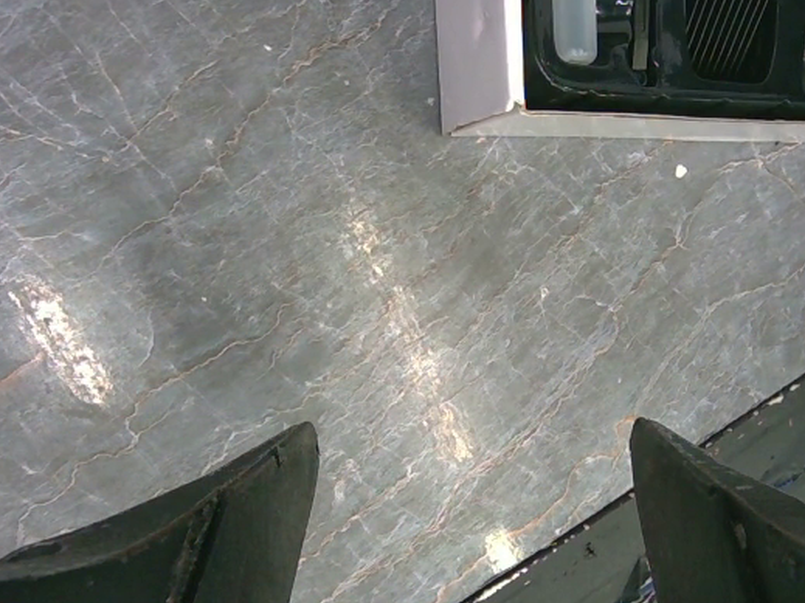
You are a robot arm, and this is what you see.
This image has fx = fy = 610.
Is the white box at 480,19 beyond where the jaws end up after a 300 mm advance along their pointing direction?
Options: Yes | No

No

